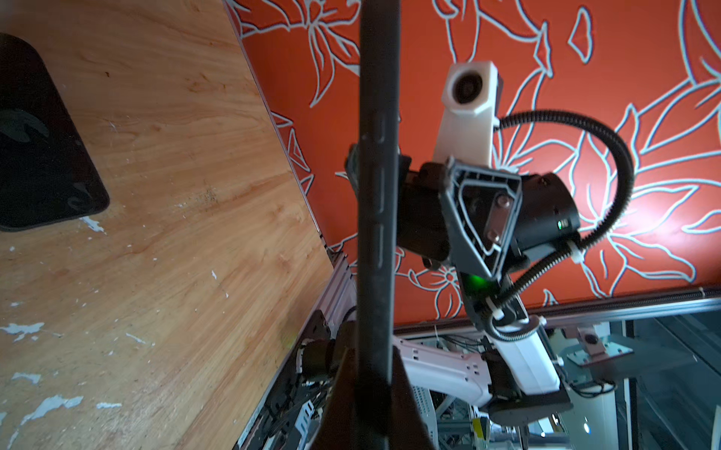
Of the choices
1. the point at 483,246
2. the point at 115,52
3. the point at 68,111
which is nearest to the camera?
the point at 483,246

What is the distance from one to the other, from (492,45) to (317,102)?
0.386m

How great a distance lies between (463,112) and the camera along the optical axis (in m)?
0.193

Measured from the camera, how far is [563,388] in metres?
0.351

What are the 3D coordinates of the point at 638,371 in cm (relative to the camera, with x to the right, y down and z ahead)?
(55.7, 29.9, 51.8)

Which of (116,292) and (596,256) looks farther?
(596,256)

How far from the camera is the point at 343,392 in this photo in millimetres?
72

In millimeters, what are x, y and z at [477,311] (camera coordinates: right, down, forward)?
(114, 91, 260)

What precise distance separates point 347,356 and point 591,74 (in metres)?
0.661

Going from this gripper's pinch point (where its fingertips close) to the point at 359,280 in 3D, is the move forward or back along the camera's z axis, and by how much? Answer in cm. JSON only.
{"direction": "back", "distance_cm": 2.7}

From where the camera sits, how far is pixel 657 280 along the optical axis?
1.944ft

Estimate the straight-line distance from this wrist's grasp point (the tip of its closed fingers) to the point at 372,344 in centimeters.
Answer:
3.2

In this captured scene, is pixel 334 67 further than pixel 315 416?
Yes

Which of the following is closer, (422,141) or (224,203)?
(224,203)

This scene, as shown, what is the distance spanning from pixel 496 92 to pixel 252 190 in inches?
15.92

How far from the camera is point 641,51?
1.498 ft

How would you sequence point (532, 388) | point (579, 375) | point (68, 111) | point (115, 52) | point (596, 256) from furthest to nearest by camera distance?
point (596, 256), point (579, 375), point (532, 388), point (115, 52), point (68, 111)

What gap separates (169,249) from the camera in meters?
0.300

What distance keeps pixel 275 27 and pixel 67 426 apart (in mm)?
667

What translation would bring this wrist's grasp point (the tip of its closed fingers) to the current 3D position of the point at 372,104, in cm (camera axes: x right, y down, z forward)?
(0.2, -7.6, -3.4)

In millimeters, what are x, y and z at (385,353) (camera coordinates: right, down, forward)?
(5, 35, 69)

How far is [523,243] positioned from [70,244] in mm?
405

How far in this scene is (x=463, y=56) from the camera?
517 millimetres

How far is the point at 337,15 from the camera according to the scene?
1.766 feet

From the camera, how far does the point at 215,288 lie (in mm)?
343

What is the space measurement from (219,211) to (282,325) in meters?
0.211

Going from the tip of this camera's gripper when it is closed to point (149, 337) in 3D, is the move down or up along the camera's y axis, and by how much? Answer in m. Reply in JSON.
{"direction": "down", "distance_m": 0.066}
